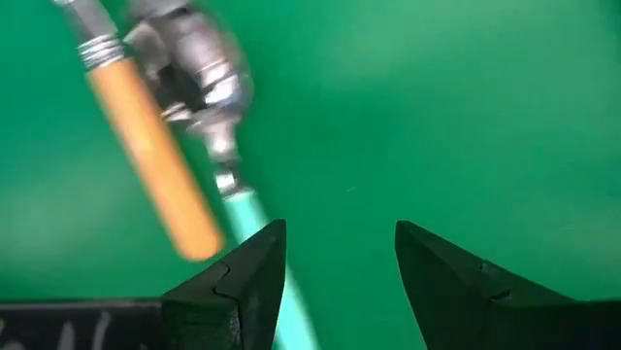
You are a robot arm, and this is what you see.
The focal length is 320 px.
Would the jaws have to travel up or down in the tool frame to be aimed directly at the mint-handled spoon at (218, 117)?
Up.

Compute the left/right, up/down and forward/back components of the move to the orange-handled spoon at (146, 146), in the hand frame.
Left 3.2 in, then up 0.9 in, then forward 1.2 in.

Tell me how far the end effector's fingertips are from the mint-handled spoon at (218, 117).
Around 2.8 in.

